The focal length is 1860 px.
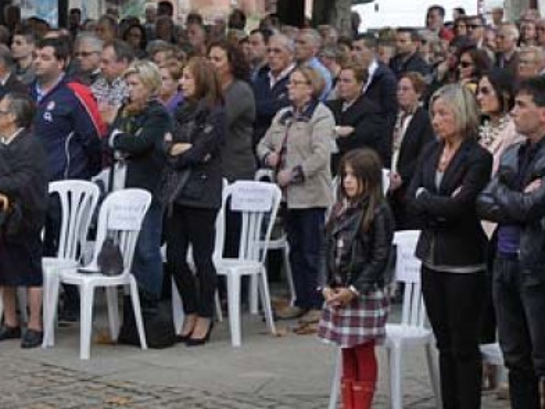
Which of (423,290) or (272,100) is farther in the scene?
(272,100)

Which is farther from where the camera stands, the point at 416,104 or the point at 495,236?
the point at 416,104

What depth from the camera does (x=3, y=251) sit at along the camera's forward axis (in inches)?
433

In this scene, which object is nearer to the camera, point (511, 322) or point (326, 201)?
point (511, 322)

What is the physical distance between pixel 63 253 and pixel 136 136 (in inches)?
42.7

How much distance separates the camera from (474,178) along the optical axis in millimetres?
8164

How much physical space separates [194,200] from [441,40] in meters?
10.7

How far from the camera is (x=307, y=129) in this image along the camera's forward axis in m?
11.7

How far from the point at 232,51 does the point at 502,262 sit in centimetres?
427

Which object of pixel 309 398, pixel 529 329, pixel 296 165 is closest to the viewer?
pixel 529 329

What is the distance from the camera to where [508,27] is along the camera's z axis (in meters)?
18.6

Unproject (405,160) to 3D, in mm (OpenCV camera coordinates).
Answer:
(825, -276, 11652)

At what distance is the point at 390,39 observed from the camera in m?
18.9

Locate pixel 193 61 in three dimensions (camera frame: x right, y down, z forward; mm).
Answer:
(-457, -828, 10788)

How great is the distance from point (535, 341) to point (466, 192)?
2.41ft

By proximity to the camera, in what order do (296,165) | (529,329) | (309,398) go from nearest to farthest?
(529,329), (309,398), (296,165)

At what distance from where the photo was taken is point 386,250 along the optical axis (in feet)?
28.1

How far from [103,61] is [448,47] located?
8.21 m

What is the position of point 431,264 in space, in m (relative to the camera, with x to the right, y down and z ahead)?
(0.70, 0.26, 8.27)

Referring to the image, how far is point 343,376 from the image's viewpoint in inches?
342

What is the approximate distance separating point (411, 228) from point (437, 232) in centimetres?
362

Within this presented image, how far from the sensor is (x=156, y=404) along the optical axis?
9439 millimetres

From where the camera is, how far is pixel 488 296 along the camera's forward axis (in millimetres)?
8296
